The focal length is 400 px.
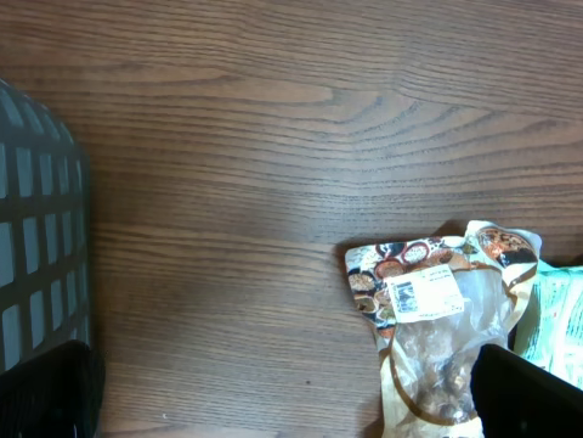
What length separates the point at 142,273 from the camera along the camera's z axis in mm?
311

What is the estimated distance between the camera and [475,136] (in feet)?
1.049

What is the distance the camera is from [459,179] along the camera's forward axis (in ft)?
1.056

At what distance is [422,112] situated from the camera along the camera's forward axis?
1.033 ft

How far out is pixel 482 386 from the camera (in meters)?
0.091

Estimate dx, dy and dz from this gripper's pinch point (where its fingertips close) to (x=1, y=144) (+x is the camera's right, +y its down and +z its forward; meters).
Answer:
(-0.122, -0.066, 0.071)

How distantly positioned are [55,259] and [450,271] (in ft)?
0.860

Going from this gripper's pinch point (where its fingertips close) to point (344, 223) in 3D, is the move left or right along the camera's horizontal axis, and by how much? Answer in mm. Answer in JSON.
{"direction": "right", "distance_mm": 45}

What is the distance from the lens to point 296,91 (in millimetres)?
306

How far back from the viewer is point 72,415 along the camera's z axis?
86 millimetres

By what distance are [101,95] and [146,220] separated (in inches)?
3.95

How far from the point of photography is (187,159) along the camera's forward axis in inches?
12.00

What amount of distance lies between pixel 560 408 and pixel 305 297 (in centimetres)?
25.9

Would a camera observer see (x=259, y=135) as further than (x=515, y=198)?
No

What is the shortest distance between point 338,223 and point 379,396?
15.2 centimetres

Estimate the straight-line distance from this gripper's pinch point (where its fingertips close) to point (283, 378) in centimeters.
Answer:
25.2

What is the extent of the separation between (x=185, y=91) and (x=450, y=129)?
8.29 inches

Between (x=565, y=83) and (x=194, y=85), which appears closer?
(x=194, y=85)

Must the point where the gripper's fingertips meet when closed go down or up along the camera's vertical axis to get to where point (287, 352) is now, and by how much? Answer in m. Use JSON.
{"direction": "down", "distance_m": 0.076}

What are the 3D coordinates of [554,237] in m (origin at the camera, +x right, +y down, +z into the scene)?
(0.221, 0.016, 0.333)

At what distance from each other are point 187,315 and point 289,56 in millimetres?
219

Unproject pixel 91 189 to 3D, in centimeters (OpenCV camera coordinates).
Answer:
(-15.4, -2.3, 30.1)

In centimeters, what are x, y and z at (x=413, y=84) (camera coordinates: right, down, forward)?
(9.6, -10.6, 31.3)

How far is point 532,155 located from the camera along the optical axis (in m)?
0.325

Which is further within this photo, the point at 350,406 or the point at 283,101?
the point at 350,406
